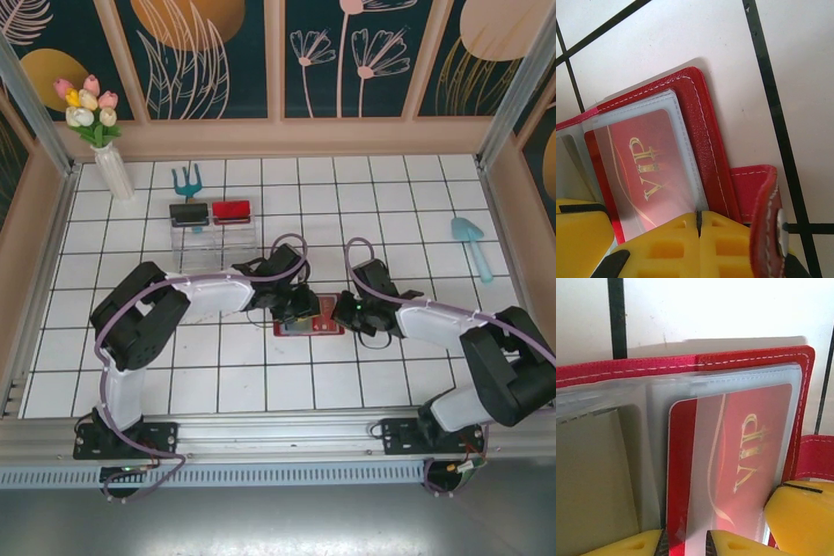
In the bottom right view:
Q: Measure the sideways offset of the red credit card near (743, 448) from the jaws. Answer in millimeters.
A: right: 19 mm
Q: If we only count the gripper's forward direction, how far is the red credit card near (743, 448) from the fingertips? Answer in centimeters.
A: 1.9 cm
